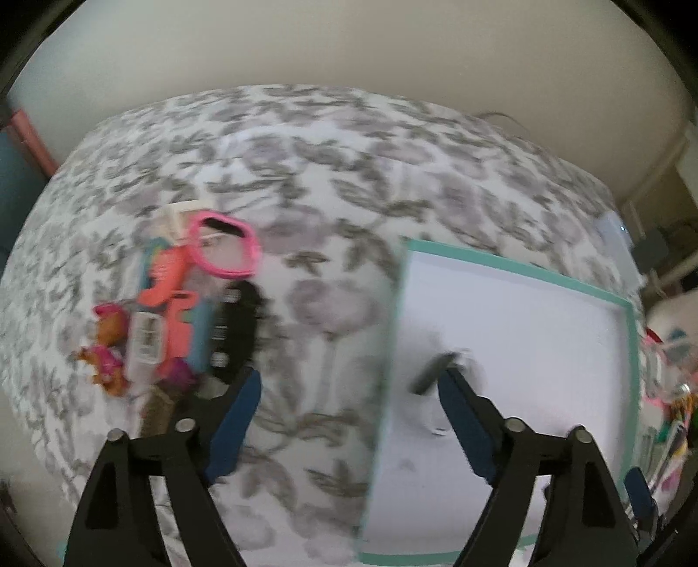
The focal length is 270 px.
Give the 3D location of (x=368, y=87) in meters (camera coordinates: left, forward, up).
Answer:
(-0.033, 0.329, 0.339)

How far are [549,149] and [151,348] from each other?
0.59 m

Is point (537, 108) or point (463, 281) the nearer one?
point (463, 281)

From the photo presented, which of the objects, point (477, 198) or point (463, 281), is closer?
point (463, 281)

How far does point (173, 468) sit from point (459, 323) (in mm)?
194

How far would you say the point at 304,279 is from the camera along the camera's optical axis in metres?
0.20

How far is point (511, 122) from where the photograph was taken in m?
0.29

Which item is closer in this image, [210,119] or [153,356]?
[153,356]

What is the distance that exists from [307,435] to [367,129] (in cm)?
31.8

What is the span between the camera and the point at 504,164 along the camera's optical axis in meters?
0.26

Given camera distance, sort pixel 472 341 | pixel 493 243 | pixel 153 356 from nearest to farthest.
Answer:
pixel 153 356, pixel 472 341, pixel 493 243

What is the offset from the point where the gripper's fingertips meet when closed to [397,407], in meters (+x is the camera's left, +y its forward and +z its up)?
(-0.034, 0.040, -0.039)

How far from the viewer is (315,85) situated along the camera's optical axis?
1.055 ft

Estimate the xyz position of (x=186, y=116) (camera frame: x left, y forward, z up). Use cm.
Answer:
(26.6, 30.7, 30.4)

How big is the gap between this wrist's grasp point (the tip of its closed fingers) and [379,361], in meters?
0.06

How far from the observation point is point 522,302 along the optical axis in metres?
0.20

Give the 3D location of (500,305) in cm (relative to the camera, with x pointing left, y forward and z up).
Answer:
(-12.6, 19.6, -0.5)

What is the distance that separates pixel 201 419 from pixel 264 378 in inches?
4.33

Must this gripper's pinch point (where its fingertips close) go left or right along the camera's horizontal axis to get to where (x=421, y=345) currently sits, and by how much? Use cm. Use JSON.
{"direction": "right", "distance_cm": 5.3}

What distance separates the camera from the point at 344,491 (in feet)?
0.49

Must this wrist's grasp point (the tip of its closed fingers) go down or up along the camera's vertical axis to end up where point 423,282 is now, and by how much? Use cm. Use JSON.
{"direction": "up", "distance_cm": 4.8}

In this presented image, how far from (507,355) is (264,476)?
0.20m

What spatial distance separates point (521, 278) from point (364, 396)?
163 mm

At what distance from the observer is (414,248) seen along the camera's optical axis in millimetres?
189

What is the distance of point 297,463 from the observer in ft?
0.52

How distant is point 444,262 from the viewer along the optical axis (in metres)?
0.20

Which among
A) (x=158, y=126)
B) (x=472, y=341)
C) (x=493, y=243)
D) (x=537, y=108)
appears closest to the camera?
(x=472, y=341)
